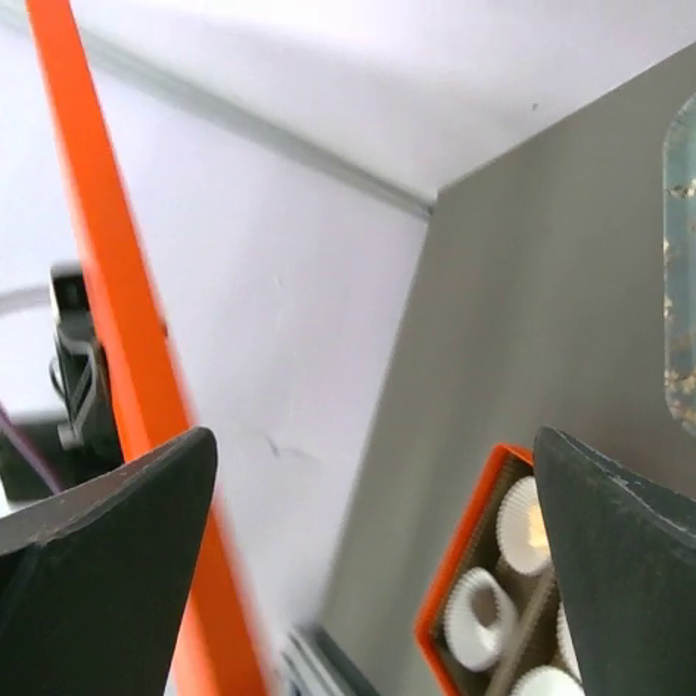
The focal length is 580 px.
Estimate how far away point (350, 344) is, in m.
0.965
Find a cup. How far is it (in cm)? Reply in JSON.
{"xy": [479, 611], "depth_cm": 50.7}
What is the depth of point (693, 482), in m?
0.393
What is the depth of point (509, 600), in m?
0.486
